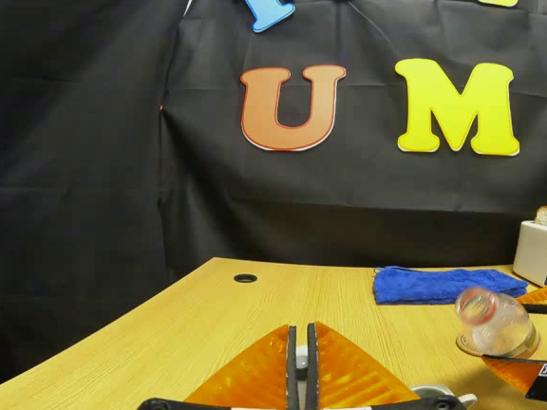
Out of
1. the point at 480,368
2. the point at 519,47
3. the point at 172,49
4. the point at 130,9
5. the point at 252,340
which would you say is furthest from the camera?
the point at 172,49

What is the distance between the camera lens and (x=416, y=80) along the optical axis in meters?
0.66

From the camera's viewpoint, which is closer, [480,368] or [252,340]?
[480,368]

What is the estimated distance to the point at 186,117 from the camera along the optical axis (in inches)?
32.95

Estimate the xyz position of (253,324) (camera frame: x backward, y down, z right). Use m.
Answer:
(-0.434, 0.210, -0.036)

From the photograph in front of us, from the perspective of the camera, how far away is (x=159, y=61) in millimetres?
801

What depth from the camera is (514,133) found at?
569 mm

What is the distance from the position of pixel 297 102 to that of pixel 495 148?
54.6 centimetres

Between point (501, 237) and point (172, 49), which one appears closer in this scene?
point (501, 237)

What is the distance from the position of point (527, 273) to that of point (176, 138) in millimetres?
1044

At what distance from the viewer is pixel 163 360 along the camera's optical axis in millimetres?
310

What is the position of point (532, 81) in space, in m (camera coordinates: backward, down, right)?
(-0.521, -0.391, 0.697)

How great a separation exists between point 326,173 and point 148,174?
50.2cm

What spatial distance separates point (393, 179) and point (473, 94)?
1.151ft

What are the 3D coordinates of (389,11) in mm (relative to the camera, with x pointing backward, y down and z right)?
(-664, -654, 325)

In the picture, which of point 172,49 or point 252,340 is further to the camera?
point 172,49

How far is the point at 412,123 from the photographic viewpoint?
0.67m

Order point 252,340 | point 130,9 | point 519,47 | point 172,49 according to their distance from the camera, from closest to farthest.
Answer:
1. point 252,340
2. point 519,47
3. point 130,9
4. point 172,49

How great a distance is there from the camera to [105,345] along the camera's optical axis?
0.31 metres

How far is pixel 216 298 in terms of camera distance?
52.2cm

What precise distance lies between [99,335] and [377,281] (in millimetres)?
529

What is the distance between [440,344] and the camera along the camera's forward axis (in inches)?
13.37

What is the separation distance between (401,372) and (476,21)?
99.9 cm
